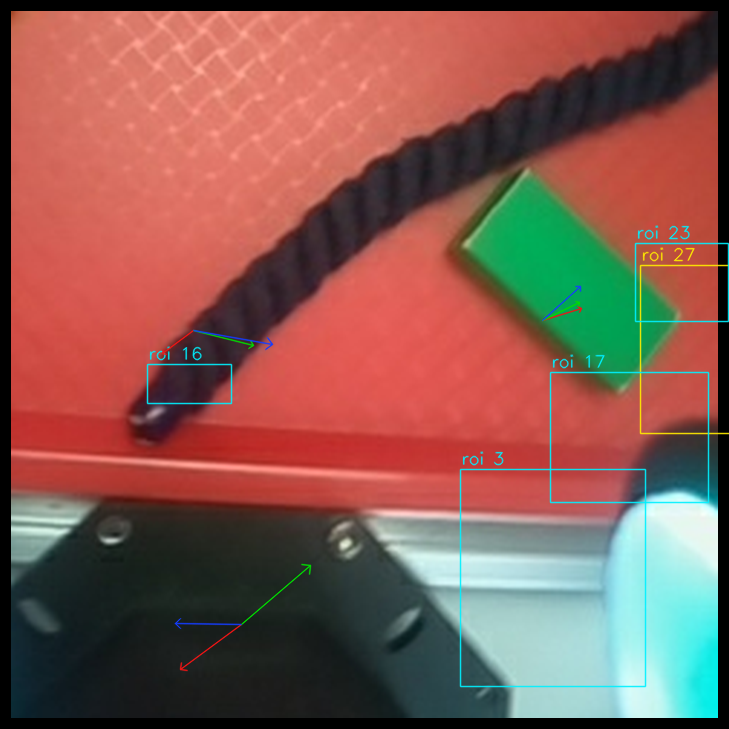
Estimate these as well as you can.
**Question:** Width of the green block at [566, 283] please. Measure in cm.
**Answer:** 3.1

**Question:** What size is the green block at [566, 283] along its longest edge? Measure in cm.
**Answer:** 6.3

